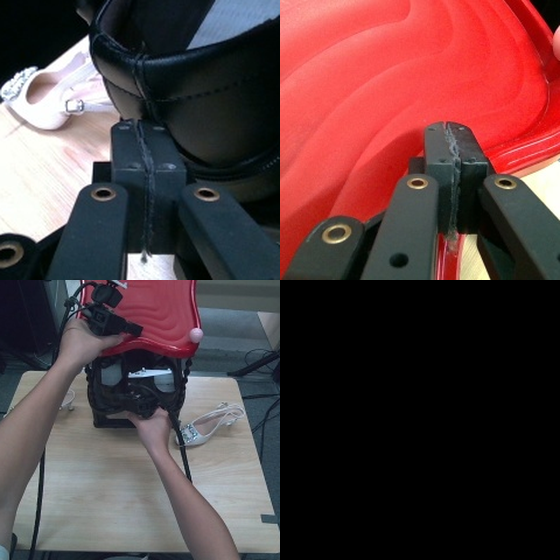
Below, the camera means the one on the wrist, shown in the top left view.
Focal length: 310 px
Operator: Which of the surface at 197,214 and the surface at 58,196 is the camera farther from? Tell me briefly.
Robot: It would be the surface at 58,196.
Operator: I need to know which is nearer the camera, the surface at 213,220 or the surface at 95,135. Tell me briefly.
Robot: It's the surface at 213,220.
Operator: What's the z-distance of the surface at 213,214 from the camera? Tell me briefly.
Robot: Around 7 centimeters.
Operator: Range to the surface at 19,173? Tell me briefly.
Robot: Close to 35 centimeters.
